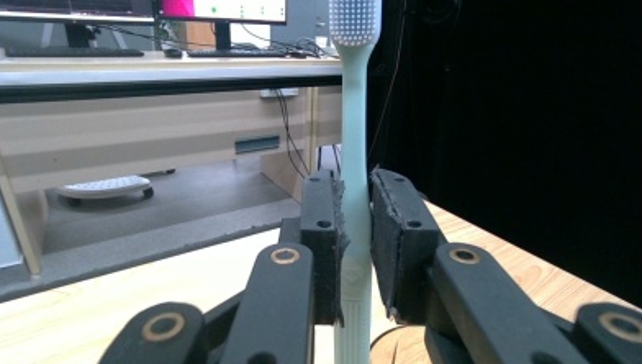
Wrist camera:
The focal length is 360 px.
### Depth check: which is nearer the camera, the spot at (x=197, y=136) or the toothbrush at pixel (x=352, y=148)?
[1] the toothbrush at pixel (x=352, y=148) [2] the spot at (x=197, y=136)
1

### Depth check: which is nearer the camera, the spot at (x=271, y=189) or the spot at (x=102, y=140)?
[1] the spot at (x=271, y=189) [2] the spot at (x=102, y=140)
2

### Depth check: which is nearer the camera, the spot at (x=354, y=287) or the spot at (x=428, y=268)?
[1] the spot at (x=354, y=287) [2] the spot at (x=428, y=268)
2

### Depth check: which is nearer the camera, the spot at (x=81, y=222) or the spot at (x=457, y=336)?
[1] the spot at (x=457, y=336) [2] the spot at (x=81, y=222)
1

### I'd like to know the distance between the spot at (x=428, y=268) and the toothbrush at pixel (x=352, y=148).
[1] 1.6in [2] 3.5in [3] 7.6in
1

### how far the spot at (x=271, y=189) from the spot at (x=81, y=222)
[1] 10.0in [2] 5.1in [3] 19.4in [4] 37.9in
4

